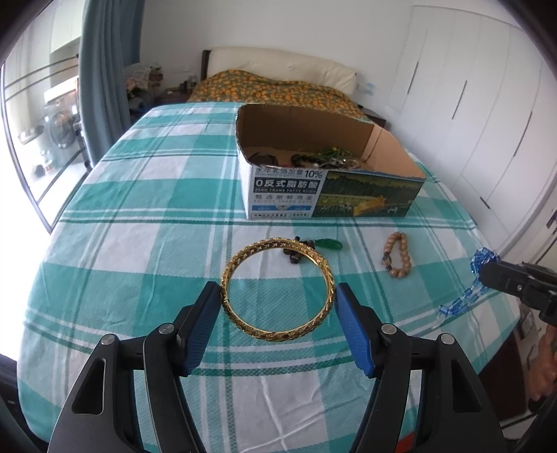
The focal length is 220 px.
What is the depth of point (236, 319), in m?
0.103
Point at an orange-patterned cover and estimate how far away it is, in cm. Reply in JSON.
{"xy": [233, 85], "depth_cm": 161.6}
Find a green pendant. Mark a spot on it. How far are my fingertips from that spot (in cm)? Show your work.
Where the fingertips would meet: pixel (276, 286), depth ≈ 13.1 cm
Green pendant: pixel (333, 244), depth ≈ 25.3 cm
Ahead = object depth - fingertip depth = 25.3 - 13.1 = 12.2 cm
Right of the fingertips ≈ 6.9 cm
Down from the fingertips ≈ -1.8 cm
Distance = √(ahead² + right² + down²) = √(12.2² + 6.9² + (-1.8)²) = 14.1 cm
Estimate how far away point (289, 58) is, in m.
1.694
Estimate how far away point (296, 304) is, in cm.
20.1
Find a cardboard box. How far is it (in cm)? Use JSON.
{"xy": [383, 187], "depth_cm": 26.3}
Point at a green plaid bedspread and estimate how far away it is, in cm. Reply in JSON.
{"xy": [155, 222], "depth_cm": 24.1}
